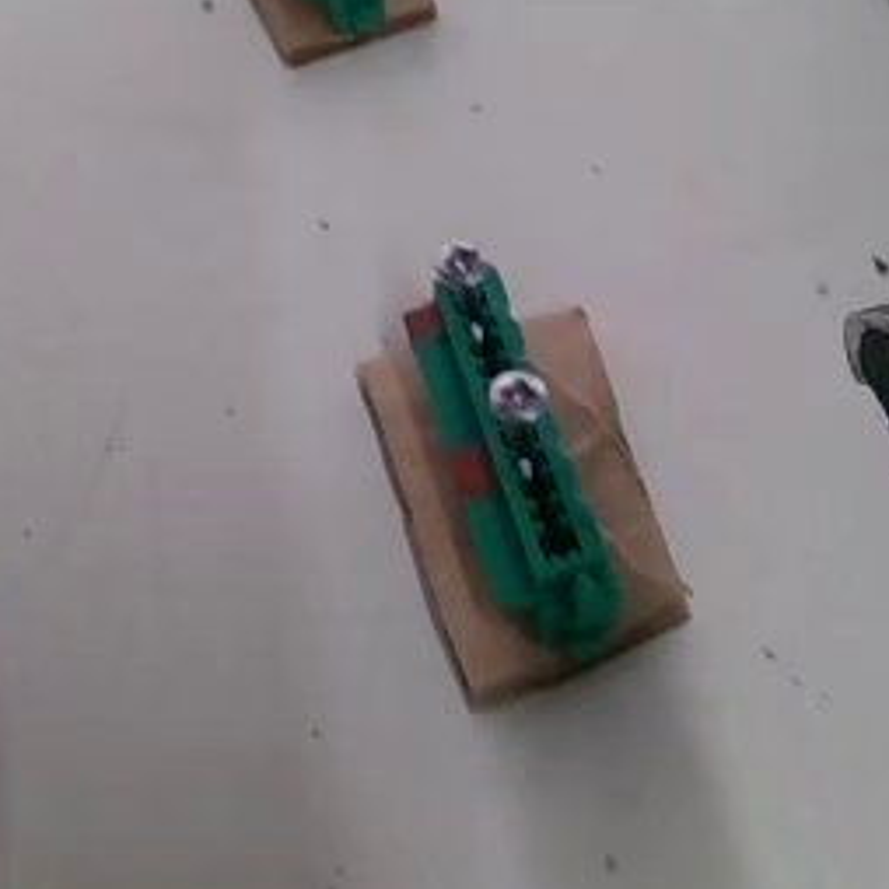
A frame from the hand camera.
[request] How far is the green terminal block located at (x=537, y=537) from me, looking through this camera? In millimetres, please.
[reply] 147
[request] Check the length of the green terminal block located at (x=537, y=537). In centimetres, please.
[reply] 5
